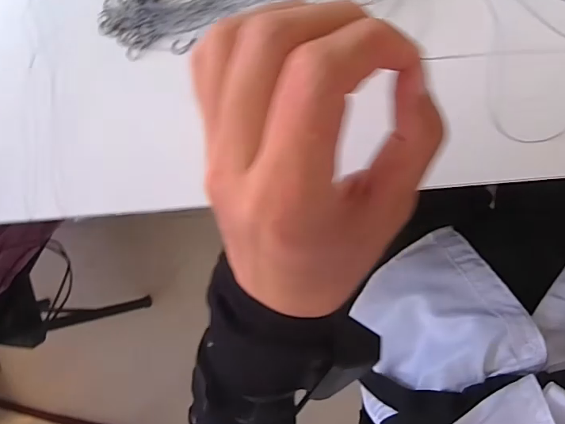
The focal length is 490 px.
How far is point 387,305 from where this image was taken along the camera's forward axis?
1.448ft

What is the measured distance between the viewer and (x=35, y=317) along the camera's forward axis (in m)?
0.876

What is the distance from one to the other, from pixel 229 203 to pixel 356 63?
5.6 centimetres

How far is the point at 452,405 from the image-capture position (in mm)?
377

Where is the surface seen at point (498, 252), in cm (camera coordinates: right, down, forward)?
(19.7, 3.9, 41.5)

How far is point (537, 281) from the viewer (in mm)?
385

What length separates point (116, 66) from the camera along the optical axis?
29.4cm

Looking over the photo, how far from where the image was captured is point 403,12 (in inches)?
9.23

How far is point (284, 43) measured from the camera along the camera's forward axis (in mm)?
131

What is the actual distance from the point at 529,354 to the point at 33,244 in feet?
2.739

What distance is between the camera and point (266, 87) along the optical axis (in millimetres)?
135

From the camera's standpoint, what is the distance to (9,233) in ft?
2.652

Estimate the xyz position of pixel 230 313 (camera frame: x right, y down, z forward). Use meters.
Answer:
(-0.025, 0.045, 0.215)

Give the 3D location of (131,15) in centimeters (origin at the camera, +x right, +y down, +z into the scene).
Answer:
(-10.2, -11.9, 28.1)
